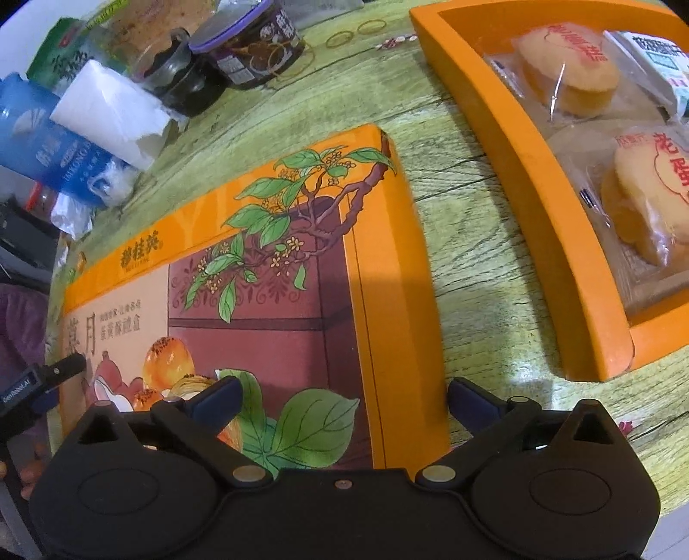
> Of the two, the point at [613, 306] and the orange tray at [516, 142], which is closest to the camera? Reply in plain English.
Of the point at [613, 306] and the orange tray at [516, 142], the one in front from the camera's view is the point at [613, 306].
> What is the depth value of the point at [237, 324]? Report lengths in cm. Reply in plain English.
The point at [237, 324] sits 15.3 centimeters from the camera.
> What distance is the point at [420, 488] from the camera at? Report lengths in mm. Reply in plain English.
The point at [420, 488] appears at a camera distance of 51 millimeters.
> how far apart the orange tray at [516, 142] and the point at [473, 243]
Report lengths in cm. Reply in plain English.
The direct distance between the orange tray at [516, 142] and the point at [473, 243] works out to 6.1 centimeters.
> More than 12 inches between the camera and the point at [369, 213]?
no
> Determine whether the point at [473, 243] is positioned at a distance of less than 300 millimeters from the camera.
yes
